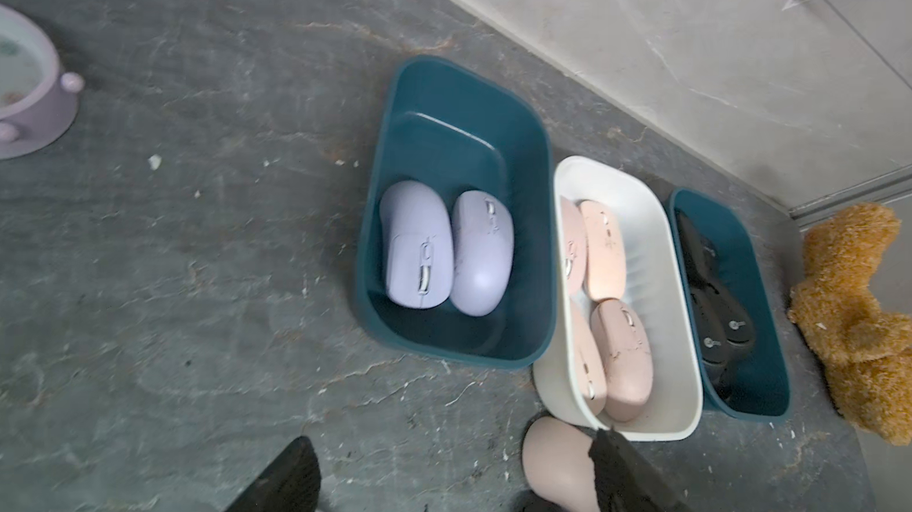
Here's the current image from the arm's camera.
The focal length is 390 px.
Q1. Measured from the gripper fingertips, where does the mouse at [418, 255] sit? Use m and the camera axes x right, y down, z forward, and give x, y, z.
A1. (-0.031, -0.040, 0.215)

